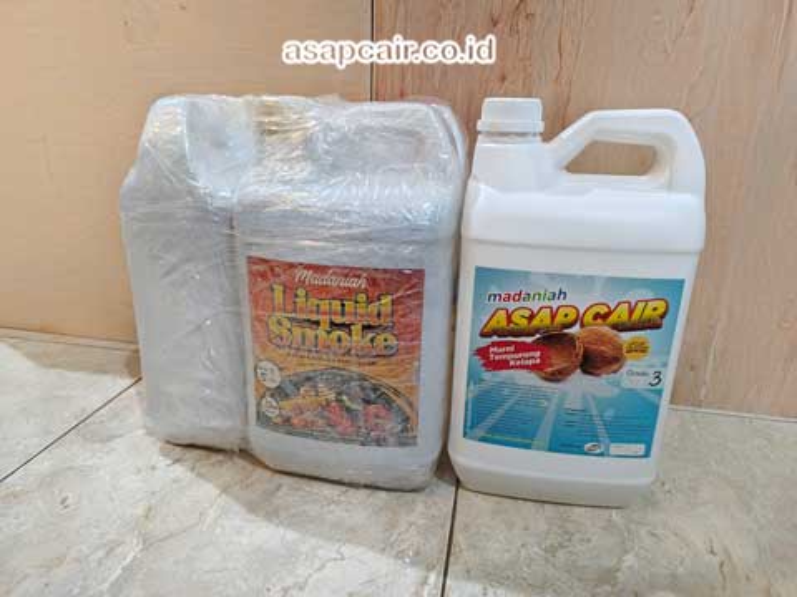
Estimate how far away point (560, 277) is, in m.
0.394
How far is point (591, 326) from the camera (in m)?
0.394
